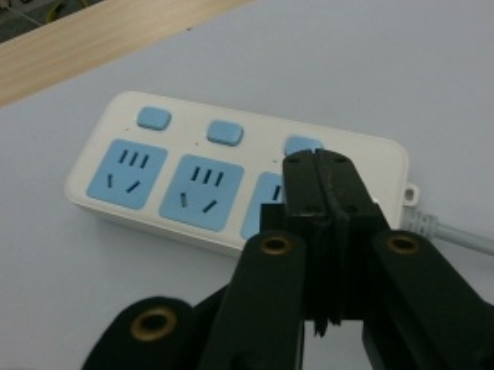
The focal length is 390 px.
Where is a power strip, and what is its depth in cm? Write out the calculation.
Location: (172, 176)
Opposite edges: (230, 252), (256, 115)
Apparent size = √((256 - 230)² + (252 - 115)²) = 139 px
Physical size ≈ 7.0 cm
Distance from the camera = focal length × physical size / apparent size = 390 × 7.0 / 139 = 19.6 cm
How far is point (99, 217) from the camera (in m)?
0.219
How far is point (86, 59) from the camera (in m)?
0.308
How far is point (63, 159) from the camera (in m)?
0.240
